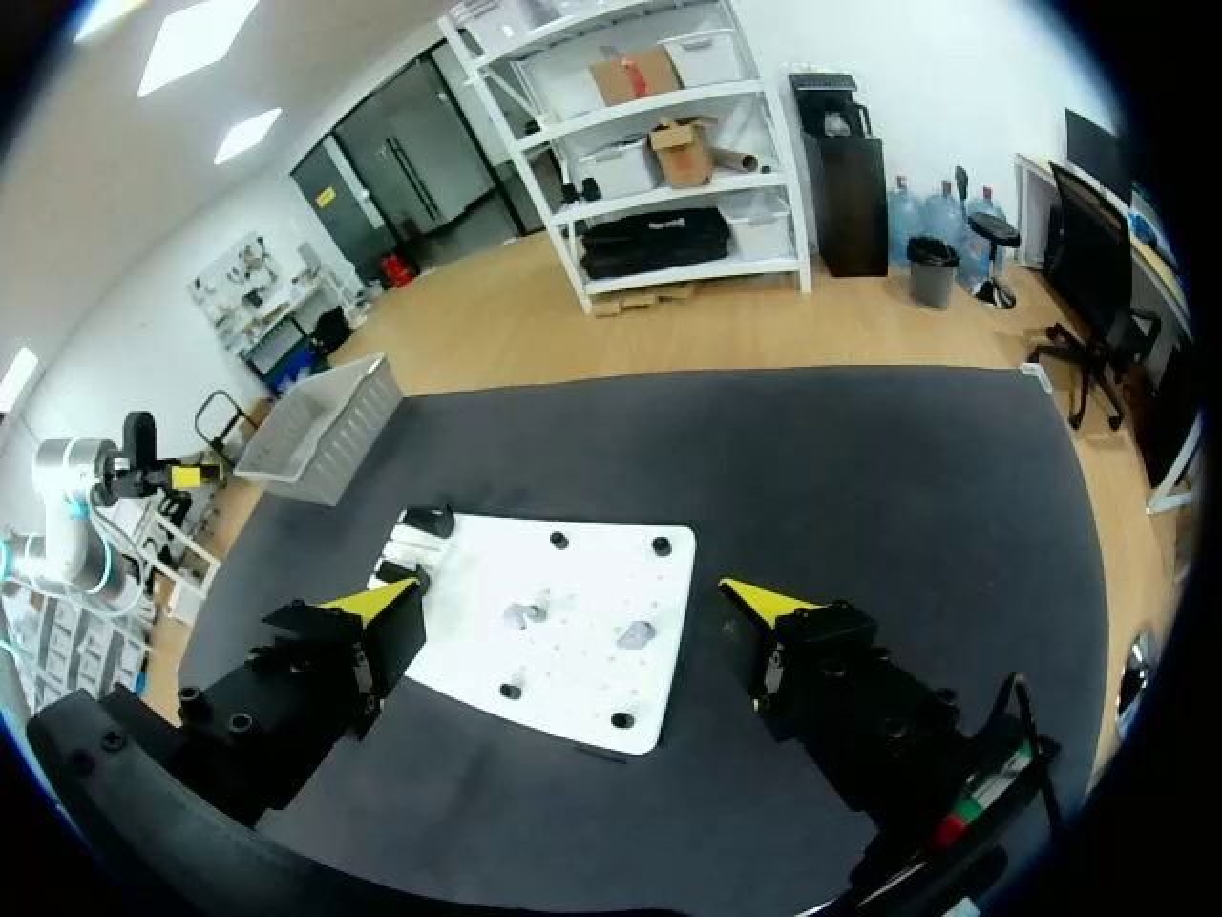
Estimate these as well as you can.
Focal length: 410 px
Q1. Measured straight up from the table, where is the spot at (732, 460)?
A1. 0 millimeters

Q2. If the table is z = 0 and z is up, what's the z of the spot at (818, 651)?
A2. 180 millimeters

